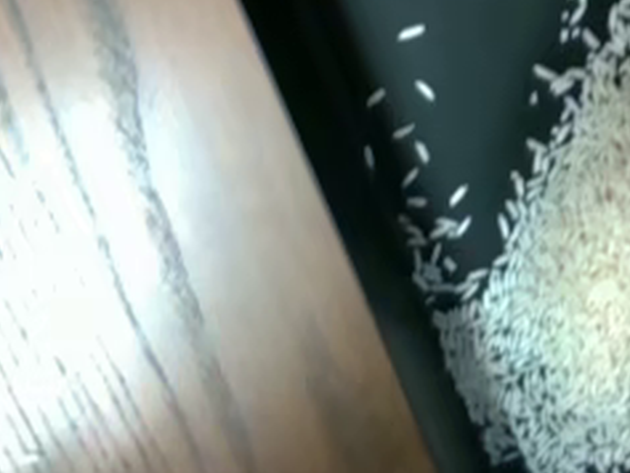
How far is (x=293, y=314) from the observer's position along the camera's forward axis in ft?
0.871

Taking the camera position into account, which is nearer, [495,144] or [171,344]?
[495,144]

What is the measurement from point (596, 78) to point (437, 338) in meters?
0.088

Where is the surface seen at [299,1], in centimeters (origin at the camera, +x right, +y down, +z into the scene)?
(-0.4, -6.4, 23.9)

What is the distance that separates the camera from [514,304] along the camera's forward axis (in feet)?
0.828

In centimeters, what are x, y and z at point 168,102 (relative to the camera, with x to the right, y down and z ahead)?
(-4.1, -3.8, 25.4)

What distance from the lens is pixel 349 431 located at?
10.76 inches

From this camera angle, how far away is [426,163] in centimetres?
24.6

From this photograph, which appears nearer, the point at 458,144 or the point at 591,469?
the point at 458,144

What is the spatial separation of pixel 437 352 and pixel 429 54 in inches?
3.44

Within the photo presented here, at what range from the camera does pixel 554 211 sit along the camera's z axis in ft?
0.801

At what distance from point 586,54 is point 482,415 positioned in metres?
0.112

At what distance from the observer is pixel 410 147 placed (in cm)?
24.5

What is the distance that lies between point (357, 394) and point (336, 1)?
0.118m

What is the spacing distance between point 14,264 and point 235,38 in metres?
0.097

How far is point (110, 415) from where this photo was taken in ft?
0.924

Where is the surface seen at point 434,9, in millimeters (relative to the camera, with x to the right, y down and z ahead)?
(33, -62, 235)

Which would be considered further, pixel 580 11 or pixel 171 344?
pixel 171 344

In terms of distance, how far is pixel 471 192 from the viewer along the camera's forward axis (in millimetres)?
246

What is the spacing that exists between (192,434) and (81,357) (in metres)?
0.043

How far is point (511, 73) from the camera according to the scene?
0.236m
